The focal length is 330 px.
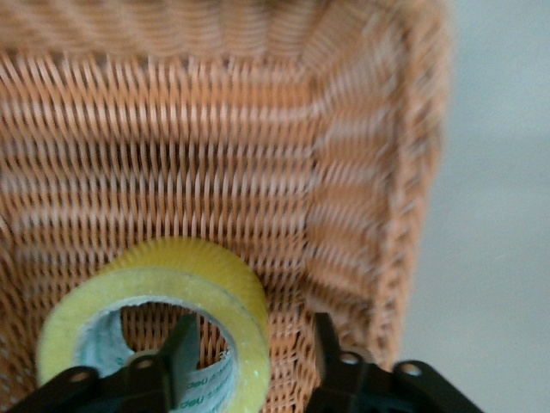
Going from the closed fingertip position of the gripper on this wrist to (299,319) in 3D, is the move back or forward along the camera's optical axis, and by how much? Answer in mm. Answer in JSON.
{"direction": "forward", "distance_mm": 43}

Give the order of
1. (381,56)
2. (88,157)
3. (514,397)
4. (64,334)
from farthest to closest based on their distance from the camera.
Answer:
(514,397)
(88,157)
(64,334)
(381,56)

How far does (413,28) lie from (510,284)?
18.6 centimetres

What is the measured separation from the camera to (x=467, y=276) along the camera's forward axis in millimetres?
215

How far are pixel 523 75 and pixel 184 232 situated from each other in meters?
0.209

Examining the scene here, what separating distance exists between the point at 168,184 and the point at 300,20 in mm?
106

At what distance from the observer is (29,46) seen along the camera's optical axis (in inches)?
6.13

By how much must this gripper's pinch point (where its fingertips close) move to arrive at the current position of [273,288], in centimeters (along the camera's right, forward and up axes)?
(0.9, 4.0, 1.0)

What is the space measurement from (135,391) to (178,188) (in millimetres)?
110

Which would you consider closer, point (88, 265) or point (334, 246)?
point (334, 246)

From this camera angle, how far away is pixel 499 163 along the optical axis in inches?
7.67

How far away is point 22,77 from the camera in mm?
165

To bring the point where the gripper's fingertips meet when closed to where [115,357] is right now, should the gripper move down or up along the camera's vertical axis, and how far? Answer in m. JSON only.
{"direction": "down", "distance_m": 0.030}

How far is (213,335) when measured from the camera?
211 mm

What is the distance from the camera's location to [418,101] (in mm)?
122

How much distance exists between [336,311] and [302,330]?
4.4 centimetres

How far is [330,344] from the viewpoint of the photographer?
126 mm

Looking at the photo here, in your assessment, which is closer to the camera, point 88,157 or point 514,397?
point 88,157

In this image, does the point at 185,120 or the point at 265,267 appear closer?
the point at 185,120

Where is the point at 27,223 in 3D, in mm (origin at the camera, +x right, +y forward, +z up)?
(-141, 185, -9)

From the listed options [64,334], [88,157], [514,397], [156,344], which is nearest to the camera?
[64,334]

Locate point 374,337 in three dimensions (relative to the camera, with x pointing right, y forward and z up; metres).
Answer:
(0.044, 0.152, -0.059)

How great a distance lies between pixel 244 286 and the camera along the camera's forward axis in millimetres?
174

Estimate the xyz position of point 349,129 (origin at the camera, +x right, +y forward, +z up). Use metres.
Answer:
(0.034, 0.155, 0.036)

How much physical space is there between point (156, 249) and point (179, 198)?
0.031 meters

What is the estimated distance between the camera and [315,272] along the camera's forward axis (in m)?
0.187

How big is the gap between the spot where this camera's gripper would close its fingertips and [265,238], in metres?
0.052
